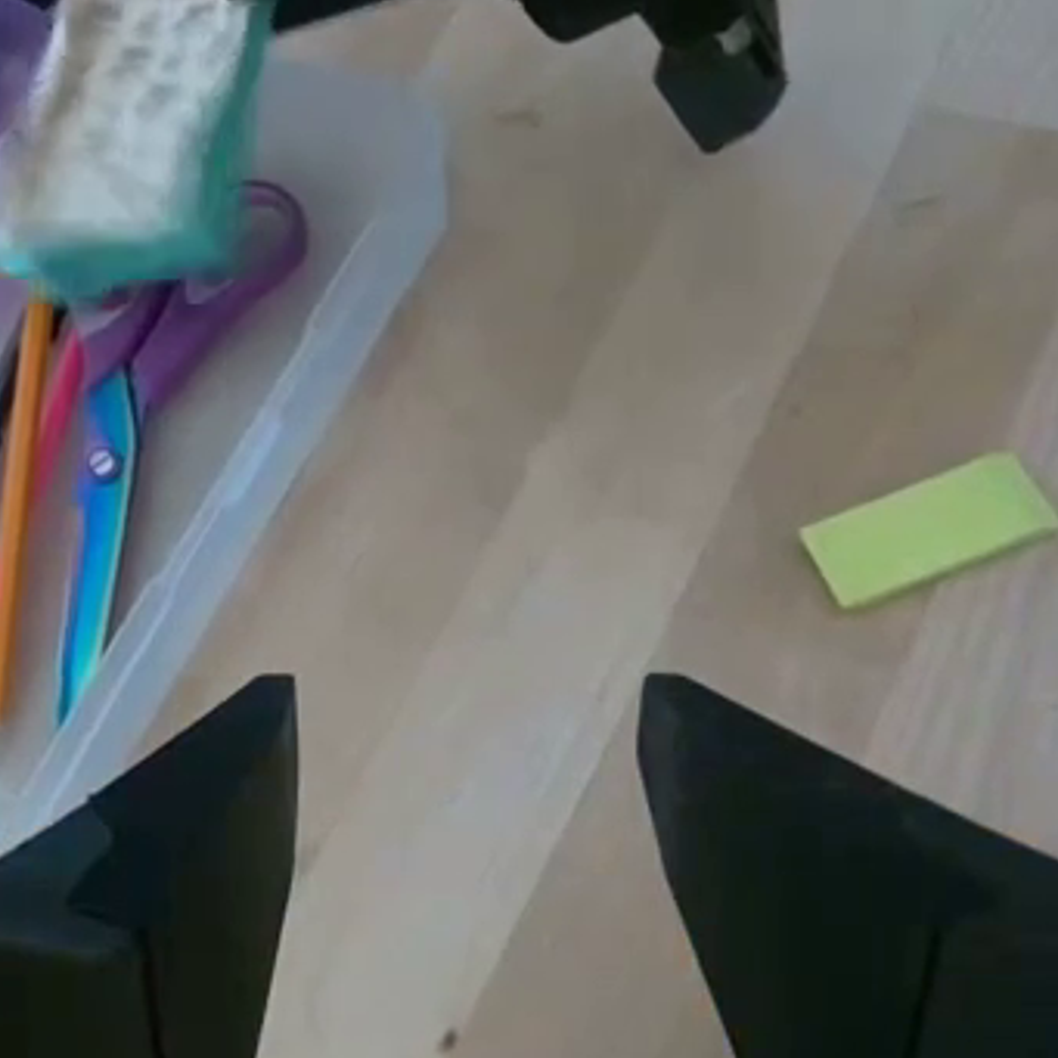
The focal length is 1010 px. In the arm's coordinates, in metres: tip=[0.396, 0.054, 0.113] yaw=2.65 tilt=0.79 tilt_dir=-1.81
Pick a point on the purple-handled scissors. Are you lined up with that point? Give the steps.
Purple-handled scissors: pixel (150, 333)
Spot straight below the gripper: (570, 854)
Offset right in the image ~ -0.103 m
Offset up in the image ~ 0.142 m
Image right, in the arm's axes = (cos(yaw), sin(yaw)) = (cos(2.65), sin(2.65)) = (-0.882, 0.472)
Image up, in the arm's axes = (-sin(yaw), cos(yaw)) = (-0.472, -0.882)
Move = offset right * image right + offset up * image up = -0.103 * (-0.882, 0.472) + 0.142 * (-0.472, -0.882) = (0.024, -0.174) m
New position = tip + move = (0.396, 0.054) + (0.024, -0.174) = (0.420, -0.120) m
Length of the move = sqrt(0.024**2 + (-0.174)**2) = 0.176 m
Lined up (within 0.02 m)? 0.176 >= 0.02, so no
